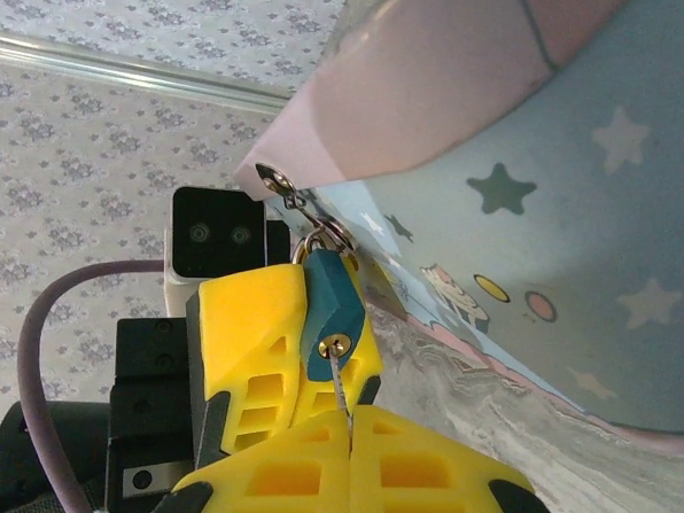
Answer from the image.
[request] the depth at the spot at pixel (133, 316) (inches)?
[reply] 27.6 in
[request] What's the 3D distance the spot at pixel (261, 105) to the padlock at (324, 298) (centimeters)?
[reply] 78.0 cm
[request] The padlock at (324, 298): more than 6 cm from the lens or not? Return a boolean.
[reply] true
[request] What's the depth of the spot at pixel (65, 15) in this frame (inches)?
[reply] 25.7 in
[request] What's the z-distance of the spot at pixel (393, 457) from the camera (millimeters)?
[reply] 71 mm
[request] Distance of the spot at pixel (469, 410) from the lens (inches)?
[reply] 9.7 in
